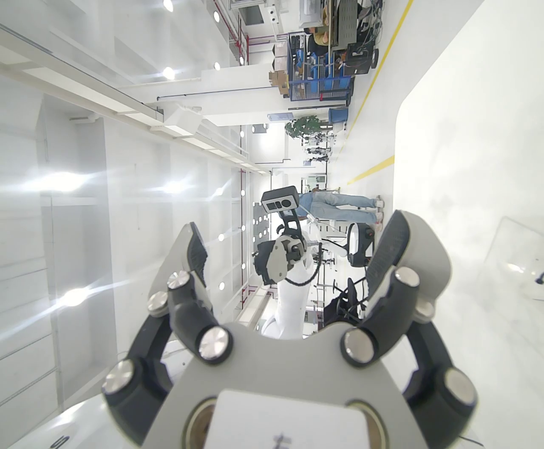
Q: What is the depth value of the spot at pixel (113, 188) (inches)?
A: 164.2 in.
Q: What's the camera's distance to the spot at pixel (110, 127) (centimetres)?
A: 418.0 cm.
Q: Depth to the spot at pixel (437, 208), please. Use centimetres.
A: 34.3 cm.
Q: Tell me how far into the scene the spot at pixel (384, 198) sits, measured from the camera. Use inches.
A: 95.1 in.
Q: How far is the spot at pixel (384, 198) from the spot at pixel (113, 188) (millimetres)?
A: 5395 mm.
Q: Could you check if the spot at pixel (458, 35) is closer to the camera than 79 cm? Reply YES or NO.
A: YES.
